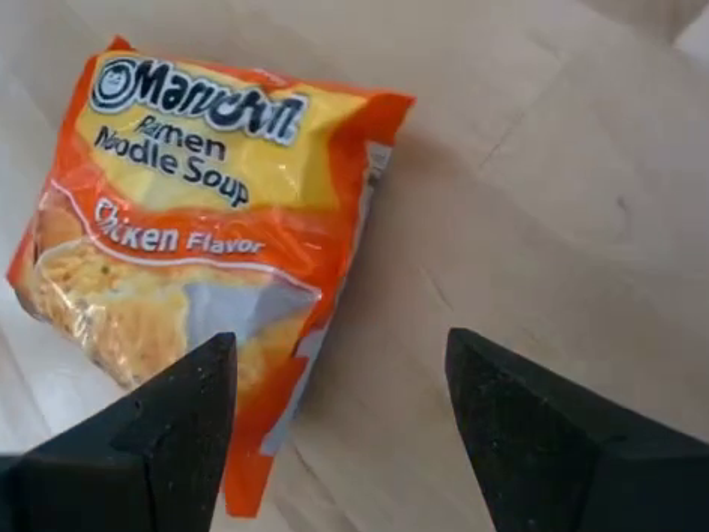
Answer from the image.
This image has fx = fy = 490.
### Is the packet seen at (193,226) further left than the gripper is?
Yep

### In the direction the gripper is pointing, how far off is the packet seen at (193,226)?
4.2 centimetres

